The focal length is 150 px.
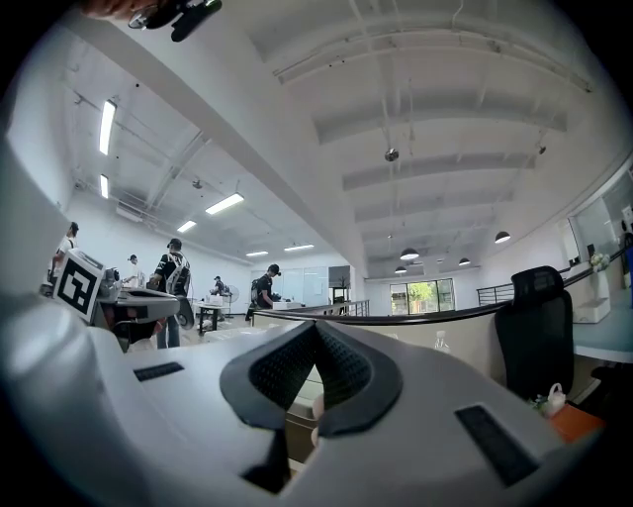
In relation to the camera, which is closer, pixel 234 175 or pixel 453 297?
pixel 234 175

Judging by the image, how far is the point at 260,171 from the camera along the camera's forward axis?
1.163 m

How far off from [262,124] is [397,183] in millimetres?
3266

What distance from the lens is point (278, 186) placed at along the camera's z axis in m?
1.360

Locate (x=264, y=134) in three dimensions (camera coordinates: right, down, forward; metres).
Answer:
(-0.452, -0.976, 1.039)

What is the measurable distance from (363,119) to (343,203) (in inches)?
70.43

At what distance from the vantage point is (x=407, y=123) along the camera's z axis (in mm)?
1677

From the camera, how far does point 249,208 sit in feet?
13.266

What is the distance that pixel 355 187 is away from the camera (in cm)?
328.4

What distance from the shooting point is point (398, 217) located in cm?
428.8

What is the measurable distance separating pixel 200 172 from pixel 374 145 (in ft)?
12.028

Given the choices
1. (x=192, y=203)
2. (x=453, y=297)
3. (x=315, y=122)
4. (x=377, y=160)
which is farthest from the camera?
(x=453, y=297)

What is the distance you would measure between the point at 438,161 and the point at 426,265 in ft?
13.584

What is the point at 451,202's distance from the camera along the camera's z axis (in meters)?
3.465

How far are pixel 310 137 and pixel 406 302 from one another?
6.004m

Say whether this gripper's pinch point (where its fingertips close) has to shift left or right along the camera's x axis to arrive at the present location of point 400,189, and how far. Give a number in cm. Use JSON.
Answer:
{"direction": "right", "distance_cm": 210.0}

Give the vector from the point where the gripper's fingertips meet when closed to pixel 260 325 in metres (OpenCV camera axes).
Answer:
(-0.388, 0.469, 0.819)

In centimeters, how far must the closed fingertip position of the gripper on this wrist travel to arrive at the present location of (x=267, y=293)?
287.5

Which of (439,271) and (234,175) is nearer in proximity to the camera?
(234,175)

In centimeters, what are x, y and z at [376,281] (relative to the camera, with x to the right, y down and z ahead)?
(231.3, 127.8, 562.5)

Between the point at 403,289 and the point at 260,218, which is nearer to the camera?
the point at 260,218

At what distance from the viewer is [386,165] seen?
282.1cm

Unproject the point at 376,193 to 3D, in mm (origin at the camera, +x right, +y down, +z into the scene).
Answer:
(1525, -1463, 3625)

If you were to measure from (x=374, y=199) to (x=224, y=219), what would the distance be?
475.1 cm

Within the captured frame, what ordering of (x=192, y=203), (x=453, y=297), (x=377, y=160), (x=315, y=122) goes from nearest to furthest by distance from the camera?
(x=315, y=122)
(x=377, y=160)
(x=192, y=203)
(x=453, y=297)

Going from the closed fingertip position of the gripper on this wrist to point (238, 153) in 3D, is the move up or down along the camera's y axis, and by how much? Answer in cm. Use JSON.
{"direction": "up", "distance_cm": 79.6}

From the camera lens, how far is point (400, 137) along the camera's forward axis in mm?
2102
